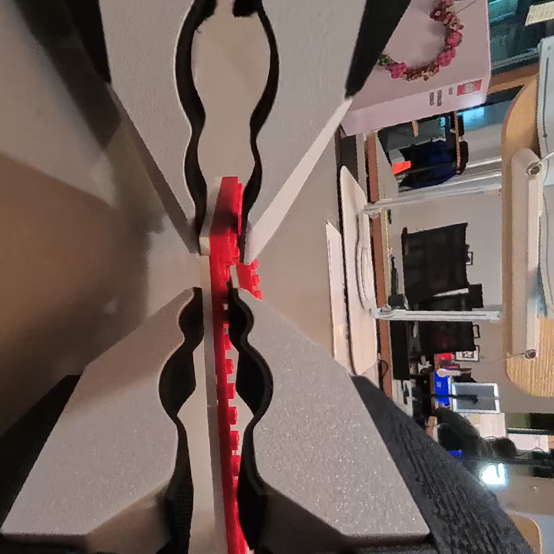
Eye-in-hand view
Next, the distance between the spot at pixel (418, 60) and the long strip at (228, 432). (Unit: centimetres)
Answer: 45.9
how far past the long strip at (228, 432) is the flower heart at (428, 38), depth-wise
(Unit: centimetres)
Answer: 35.1
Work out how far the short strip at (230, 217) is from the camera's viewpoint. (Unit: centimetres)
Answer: 14.6
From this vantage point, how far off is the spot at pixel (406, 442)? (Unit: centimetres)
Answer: 8.0
